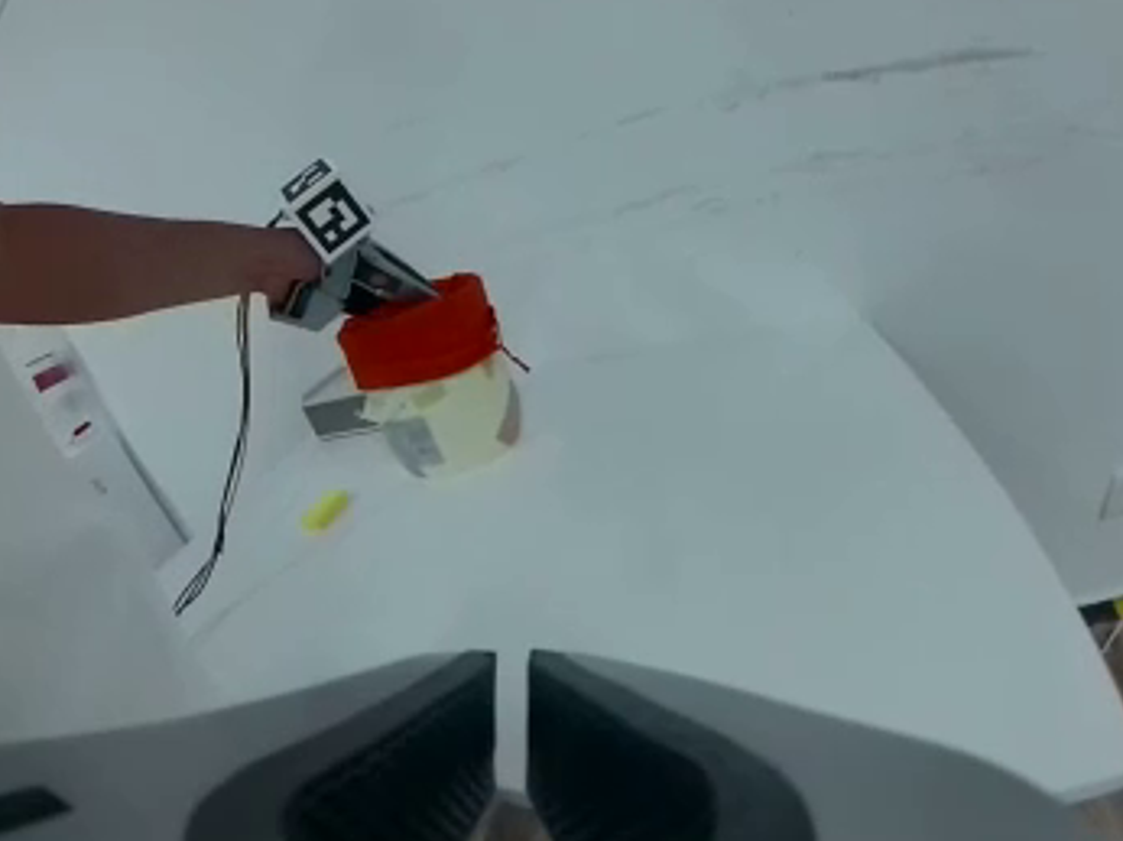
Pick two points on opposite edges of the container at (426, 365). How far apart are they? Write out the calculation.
Physical span ≈ 15.9 cm
Edge pixels: (365, 406), (500, 357)
Span in the image = √((500 − 365)² + (406 − 357)²) = 144 px
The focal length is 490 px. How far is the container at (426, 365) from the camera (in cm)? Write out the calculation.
Depth = focal length × physical span ÷ span in the image = 490 × 15.9 ÷ 144 = 54.1 cm
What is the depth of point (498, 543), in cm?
41.8
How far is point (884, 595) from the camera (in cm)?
24.5
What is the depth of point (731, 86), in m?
0.507
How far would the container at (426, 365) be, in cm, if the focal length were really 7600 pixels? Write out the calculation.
Depth = focal length × physical span ÷ span in the image = 7600 × 15.9 ÷ 144 = 839.2 cm
